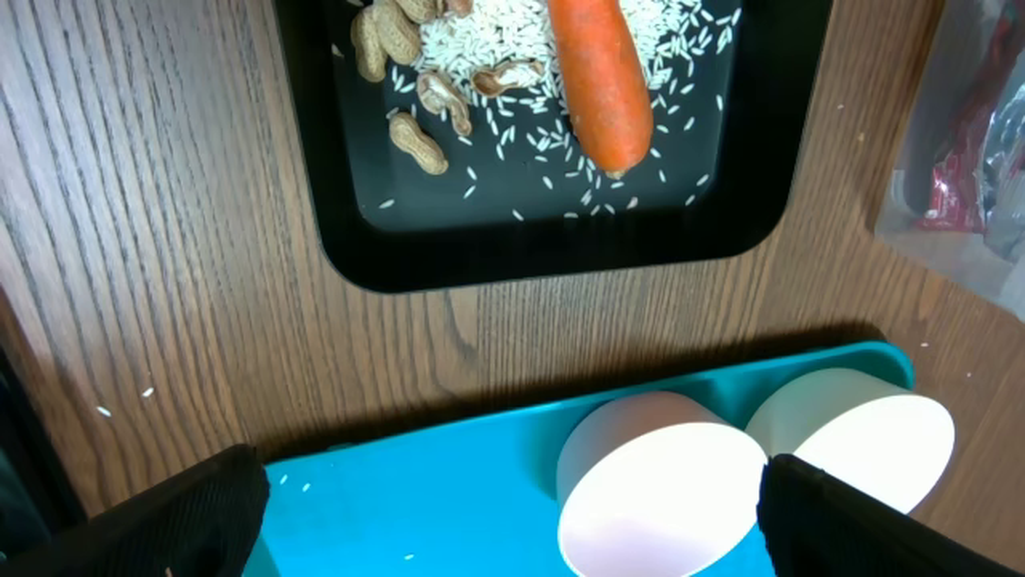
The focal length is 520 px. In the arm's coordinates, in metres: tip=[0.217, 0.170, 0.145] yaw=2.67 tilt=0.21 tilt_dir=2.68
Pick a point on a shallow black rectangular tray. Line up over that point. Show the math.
Shallow black rectangular tray: at (446, 246)
Going straight down, the gripper lands at: (440, 218)
Offset right in the image ≈ 0.001 m
Offset up in the image ≈ -0.011 m
Image right, in the arm's axes = (cos(yaw), sin(yaw)) = (cos(2.67), sin(2.67)) = (-0.891, 0.454)
Image up, in the arm's axes = (-sin(yaw), cos(yaw)) = (-0.454, -0.891)
Move = offset right × image right + offset up × image up = 0.001 × (-0.891, 0.454) + (-0.011) × (-0.454, -0.891) = (0.004, 0.010) m
Goal = tip + move = (0.217, 0.170) + (0.004, 0.010) = (0.221, 0.180) m
Length of the move = √(0.004² + 0.010²) = 0.011 m
Lined up already (within 0.02 m)? 0.011 < 0.02, so yes
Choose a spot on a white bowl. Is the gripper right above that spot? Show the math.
White bowl: at (867, 430)
Going straight down, the gripper lands at: (440, 218)
Offset right in the image ≈ 0.221 m
Offset up in the image ≈ -0.119 m
Image right, in the arm's axes = (cos(yaw), sin(yaw)) = (cos(2.67), sin(2.67)) = (-0.891, 0.454)
Image up, in the arm's axes = (-sin(yaw), cos(yaw)) = (-0.454, -0.891)
Move = offset right × image right + offset up × image up = 0.221 × (-0.891, 0.454) + (-0.119) × (-0.454, -0.891) = (-0.143, 0.206) m
Goal = tip + move = (0.217, 0.170) + (-0.143, 0.206) = (0.074, 0.376) m
Length of the move = √((-0.143)² + 0.206²) = 0.251 m
Lined up (within 0.02 m)? 0.251 ≥ 0.02, so no
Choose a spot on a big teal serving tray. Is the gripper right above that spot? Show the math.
Big teal serving tray: at (425, 502)
Going straight down, the gripper lands at: (440, 218)
Offset right in the image ≈ -0.018 m
Offset up in the image ≈ -0.171 m
Image right, in the arm's axes = (cos(yaw), sin(yaw)) = (cos(2.67), sin(2.67)) = (-0.891, 0.454)
Image up, in the arm's axes = (-sin(yaw), cos(yaw)) = (-0.454, -0.891)
Move = offset right × image right + offset up × image up = -0.018 × (-0.891, 0.454) + (-0.171) × (-0.454, -0.891) = (0.094, 0.144) m
Goal = tip + move = (0.217, 0.170) + (0.094, 0.144) = (0.311, 0.314) m
Length of the move = √(0.094² + 0.144²) = 0.172 m
Lined up (within 0.02 m)? 0.172 ≥ 0.02, so no
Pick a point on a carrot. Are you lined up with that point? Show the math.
Carrot: at (602, 74)
Going straight down, the gripper lands at: (440, 218)
Offset right in the image ≈ 0.058 m
Offset up in the image ≈ 0.060 m
Image right, in the arm's axes = (cos(yaw), sin(yaw)) = (cos(2.67), sin(2.67)) = (-0.891, 0.454)
Image up, in the arm's axes = (-sin(yaw), cos(yaw)) = (-0.454, -0.891)
Move = offset right × image right + offset up × image up = 0.058 × (-0.891, 0.454) + 0.060 × (-0.454, -0.891) = (-0.079, -0.027) m
Goal = tip + move = (0.217, 0.170) + (-0.079, -0.027) = (0.138, 0.143) m
Length of the move = √((-0.079)² + (-0.027)²) = 0.083 m
Lined up (within 0.02 m)? 0.083 ≥ 0.02, so no
